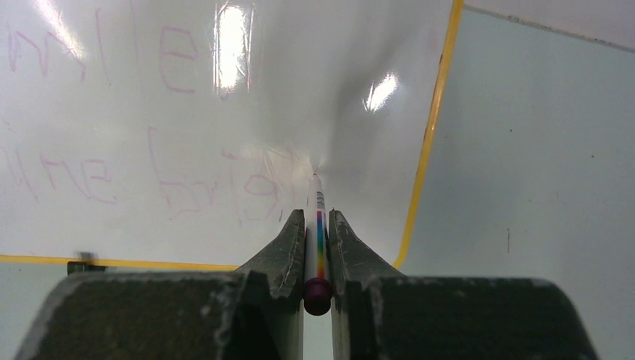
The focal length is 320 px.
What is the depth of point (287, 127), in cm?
22.1
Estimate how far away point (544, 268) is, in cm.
31.3
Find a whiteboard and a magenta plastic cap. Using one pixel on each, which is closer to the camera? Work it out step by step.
Whiteboard: at (181, 106), depth ≈ 21.3 cm
Magenta plastic cap: at (318, 292), depth ≈ 9.0 cm
Compare the depths: 9.0 < 21.3
Answer: magenta plastic cap
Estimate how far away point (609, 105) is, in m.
0.40
